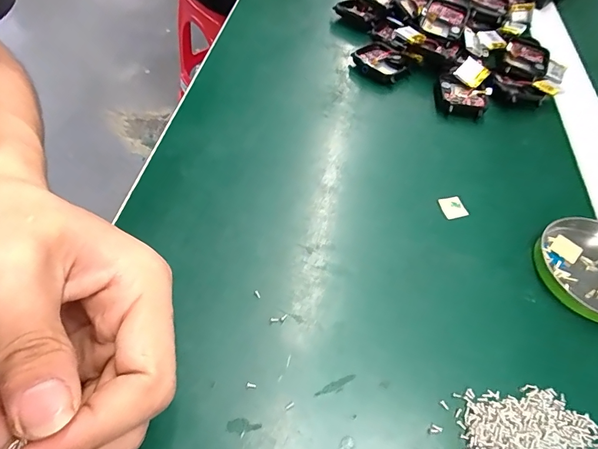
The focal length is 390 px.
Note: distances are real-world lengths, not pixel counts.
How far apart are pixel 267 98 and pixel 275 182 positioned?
9.3cm

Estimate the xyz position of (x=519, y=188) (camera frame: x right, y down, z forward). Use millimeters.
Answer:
(149, -24, 274)

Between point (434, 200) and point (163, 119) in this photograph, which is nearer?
point (434, 200)

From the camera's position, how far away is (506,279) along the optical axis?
0.772 ft

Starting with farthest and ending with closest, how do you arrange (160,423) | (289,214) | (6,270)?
(289,214), (160,423), (6,270)

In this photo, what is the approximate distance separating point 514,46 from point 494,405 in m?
0.293

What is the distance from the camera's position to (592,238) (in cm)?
25.3

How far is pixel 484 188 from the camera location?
0.887 feet

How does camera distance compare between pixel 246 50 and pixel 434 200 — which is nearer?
pixel 434 200

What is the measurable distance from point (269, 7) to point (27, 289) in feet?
1.228

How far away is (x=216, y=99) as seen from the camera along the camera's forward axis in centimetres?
30.7

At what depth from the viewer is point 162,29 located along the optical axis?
5.353 ft

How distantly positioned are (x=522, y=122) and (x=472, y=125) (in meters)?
0.051

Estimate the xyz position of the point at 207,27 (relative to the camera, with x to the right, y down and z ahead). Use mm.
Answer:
(-243, -518, 1019)

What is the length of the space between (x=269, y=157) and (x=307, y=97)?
0.244ft

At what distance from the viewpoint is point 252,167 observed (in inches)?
10.42

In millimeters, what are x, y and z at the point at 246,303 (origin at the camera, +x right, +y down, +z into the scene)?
(-28, 42, 207)

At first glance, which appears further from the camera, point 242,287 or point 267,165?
point 267,165

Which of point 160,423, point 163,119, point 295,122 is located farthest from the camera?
point 163,119

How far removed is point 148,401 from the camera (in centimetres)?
11.8

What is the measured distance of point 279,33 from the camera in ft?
1.218

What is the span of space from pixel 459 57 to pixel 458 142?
0.085m

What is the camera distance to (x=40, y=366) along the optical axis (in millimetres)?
111
